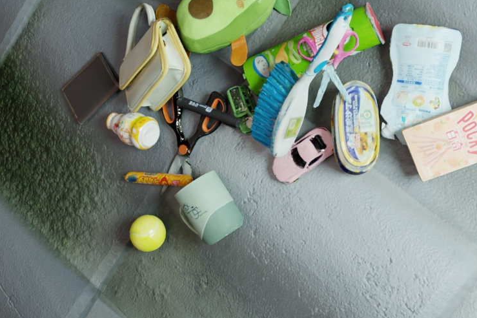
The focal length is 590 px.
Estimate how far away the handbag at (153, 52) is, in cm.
108.5
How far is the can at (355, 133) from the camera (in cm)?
94.6
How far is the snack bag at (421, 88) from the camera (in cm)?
92.7
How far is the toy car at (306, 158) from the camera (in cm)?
99.5
